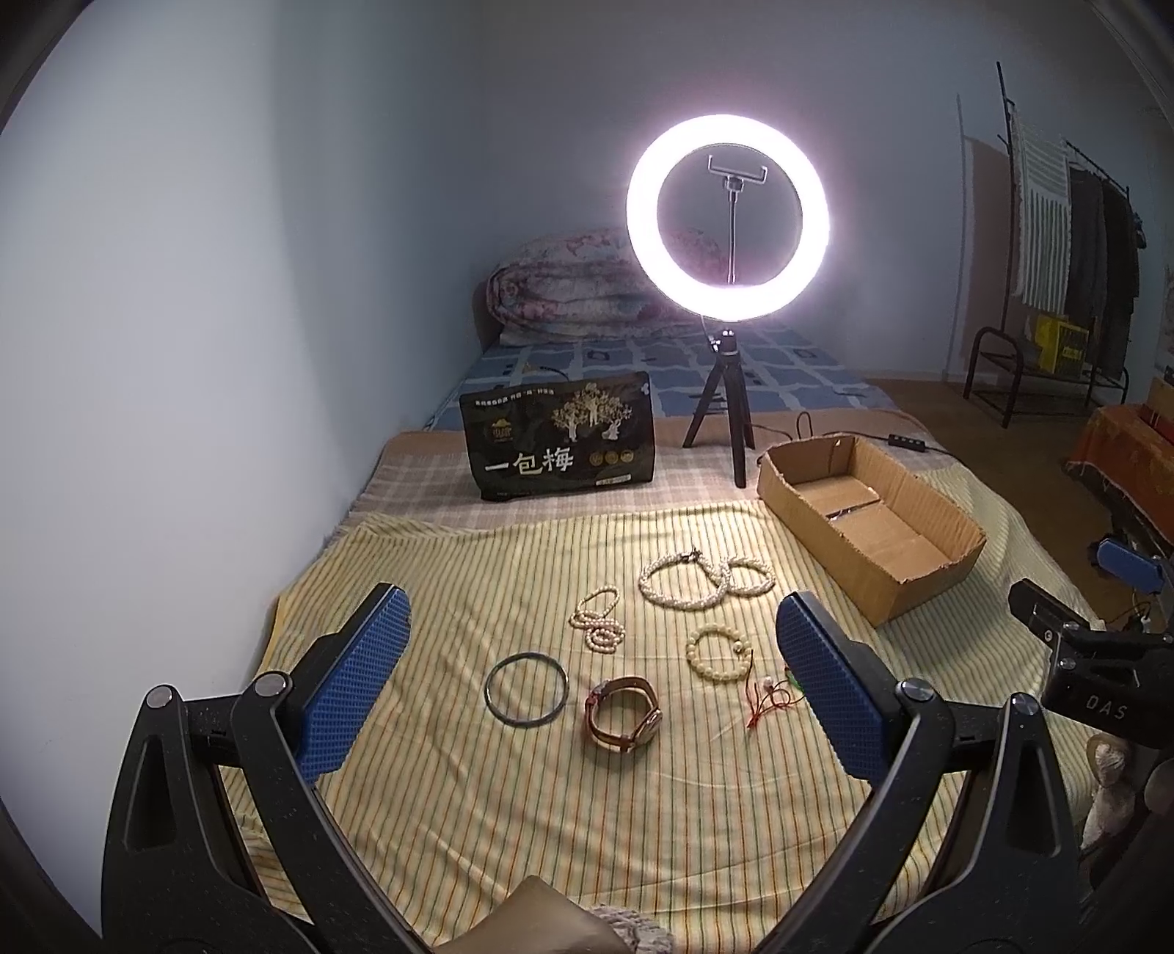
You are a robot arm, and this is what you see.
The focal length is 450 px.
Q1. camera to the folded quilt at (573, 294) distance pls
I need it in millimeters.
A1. Roughly 1236 mm from the viewpoint.

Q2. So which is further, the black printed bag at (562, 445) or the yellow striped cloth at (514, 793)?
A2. Probably the black printed bag.

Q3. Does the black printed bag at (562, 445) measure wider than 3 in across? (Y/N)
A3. Y

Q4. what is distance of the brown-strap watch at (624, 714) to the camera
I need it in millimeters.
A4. 315 mm or so.

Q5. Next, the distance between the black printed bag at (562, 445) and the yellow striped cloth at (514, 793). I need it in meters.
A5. They're about 0.405 m apart.

